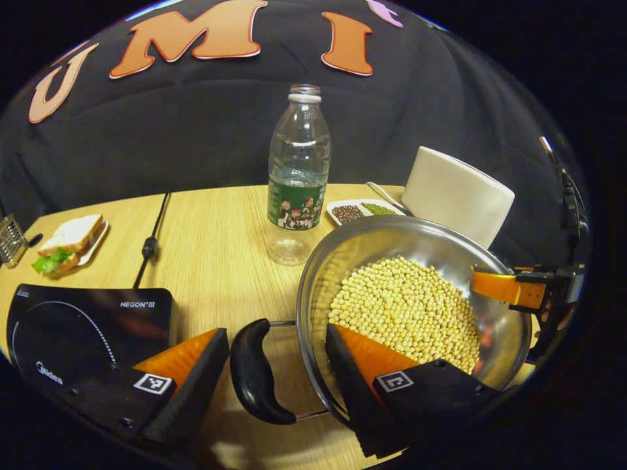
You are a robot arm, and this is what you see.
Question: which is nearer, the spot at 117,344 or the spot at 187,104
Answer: the spot at 117,344

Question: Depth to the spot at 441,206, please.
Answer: 13.4 inches

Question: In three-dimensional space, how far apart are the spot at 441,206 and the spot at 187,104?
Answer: 22.1 inches

